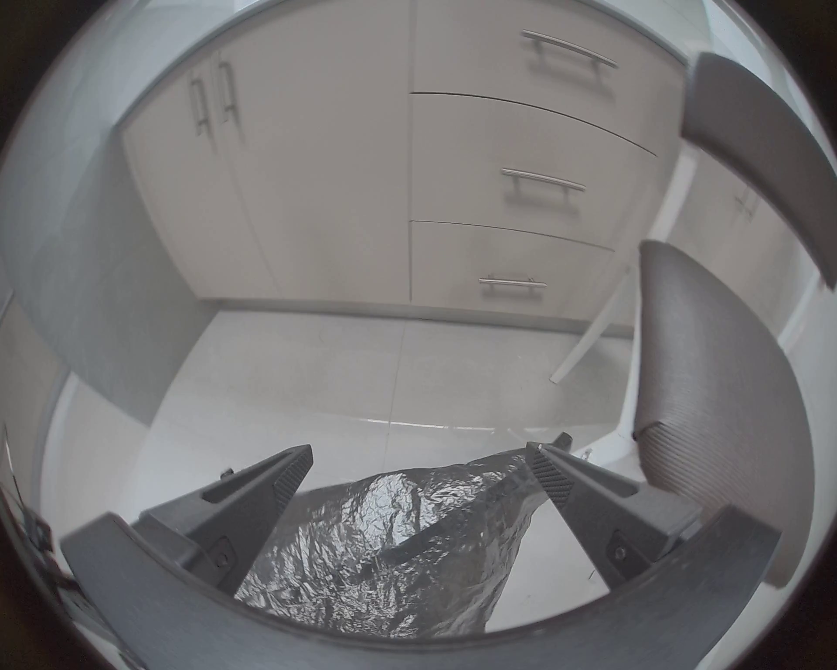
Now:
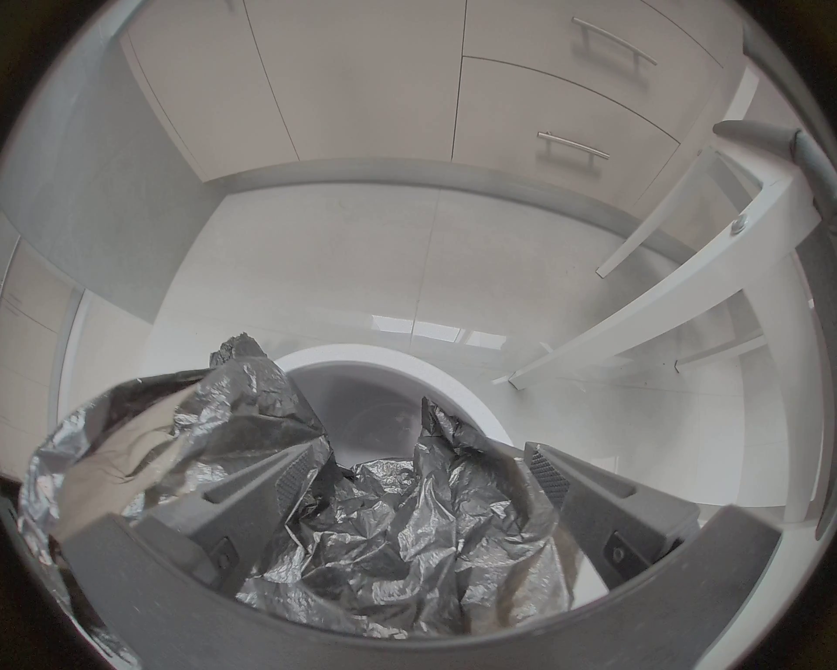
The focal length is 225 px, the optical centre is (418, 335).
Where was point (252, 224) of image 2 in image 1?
[242, 348]
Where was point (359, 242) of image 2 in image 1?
[336, 377]
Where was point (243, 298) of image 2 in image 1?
[235, 423]
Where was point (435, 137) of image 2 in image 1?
[395, 286]
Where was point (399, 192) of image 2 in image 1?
[370, 325]
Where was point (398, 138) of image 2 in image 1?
[364, 287]
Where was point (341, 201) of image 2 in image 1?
[320, 334]
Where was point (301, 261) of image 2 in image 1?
[285, 394]
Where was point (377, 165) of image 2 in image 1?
[350, 302]
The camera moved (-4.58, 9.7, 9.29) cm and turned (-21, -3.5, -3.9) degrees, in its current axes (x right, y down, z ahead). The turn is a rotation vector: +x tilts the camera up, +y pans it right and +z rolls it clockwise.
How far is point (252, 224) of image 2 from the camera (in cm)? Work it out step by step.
In image 1: (242, 348)
Lens distortion: too large to triangulate
Depth ≈ 51.8 cm
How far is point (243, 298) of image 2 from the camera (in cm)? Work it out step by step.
In image 1: (235, 423)
Lens distortion: too large to triangulate
Depth ≈ 43.9 cm
